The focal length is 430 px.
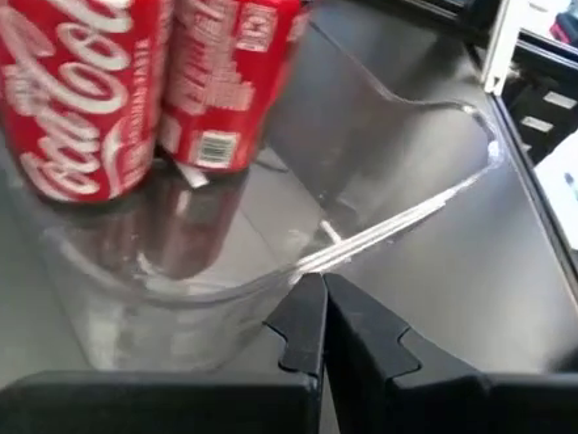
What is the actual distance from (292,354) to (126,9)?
5.22 inches

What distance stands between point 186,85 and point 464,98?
33.5 cm

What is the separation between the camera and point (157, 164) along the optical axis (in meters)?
0.246

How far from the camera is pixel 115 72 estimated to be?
0.161 metres

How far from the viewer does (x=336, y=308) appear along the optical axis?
0.084 metres

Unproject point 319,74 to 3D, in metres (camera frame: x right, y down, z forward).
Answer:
(0.026, -0.124, 0.372)

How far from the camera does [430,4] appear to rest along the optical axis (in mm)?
533

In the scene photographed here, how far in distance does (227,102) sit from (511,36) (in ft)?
1.337

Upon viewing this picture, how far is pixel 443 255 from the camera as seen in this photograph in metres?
0.283

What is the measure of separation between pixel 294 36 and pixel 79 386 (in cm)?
19.1

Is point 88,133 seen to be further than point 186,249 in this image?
No

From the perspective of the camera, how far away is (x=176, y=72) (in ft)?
0.653

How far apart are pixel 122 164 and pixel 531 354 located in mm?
255

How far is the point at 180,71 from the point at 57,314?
0.121 m

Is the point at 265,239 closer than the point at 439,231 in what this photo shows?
Yes

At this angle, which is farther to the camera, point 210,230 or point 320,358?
point 210,230

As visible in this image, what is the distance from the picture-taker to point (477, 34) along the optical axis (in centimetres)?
52.3

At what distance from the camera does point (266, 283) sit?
0.730 feet

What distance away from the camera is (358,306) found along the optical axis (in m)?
0.084

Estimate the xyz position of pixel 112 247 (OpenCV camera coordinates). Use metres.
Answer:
(-0.085, 0.015, 0.203)

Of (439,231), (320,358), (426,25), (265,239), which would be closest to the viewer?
(320,358)

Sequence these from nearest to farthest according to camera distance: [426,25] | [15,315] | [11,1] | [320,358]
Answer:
[320,358]
[11,1]
[15,315]
[426,25]

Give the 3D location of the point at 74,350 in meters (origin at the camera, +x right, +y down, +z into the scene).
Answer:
(-0.088, 0.055, 0.171)
